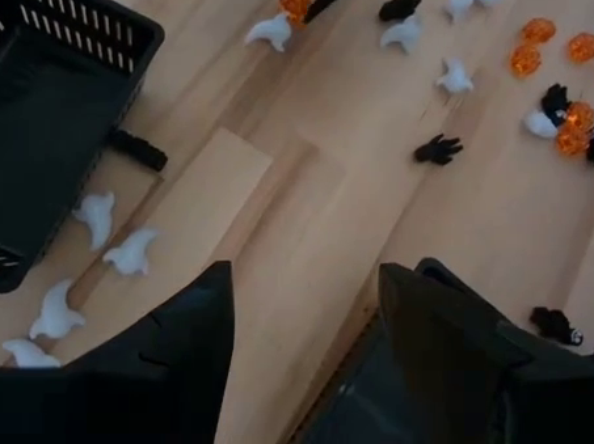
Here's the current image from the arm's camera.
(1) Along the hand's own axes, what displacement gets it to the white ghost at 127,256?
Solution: 9.8 cm to the left / 5.3 cm down / 12.7 cm forward
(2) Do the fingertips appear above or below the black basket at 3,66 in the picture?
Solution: below
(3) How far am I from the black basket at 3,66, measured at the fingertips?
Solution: 25.8 cm
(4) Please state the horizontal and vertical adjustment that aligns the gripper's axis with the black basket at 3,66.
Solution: 18.0 cm to the left / 5.2 cm up
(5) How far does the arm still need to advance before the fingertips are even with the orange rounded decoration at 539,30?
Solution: 28.0 cm
